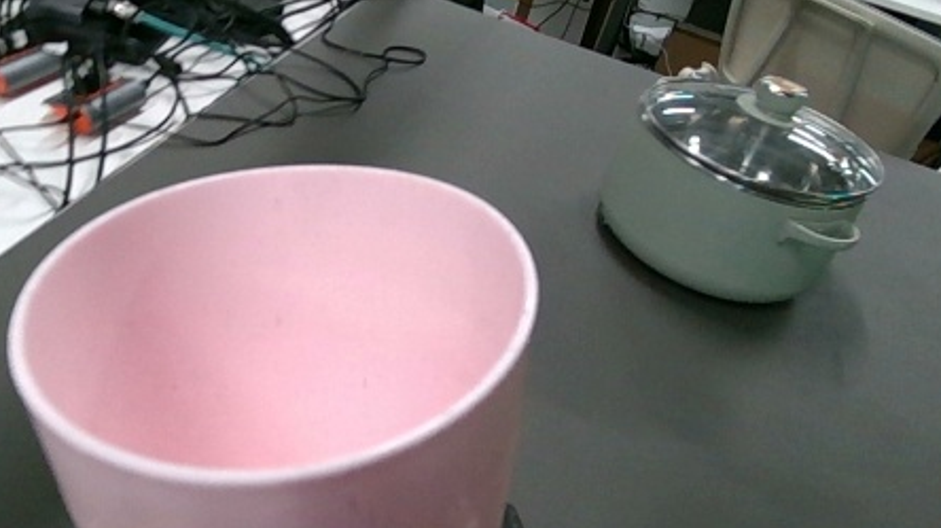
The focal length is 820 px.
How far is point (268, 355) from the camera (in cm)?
15.4
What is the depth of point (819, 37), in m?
1.45
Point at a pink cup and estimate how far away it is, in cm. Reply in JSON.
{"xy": [265, 363], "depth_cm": 15.5}
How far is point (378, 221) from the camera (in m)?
0.14
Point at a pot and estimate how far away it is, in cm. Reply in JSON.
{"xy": [736, 189], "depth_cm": 74.5}
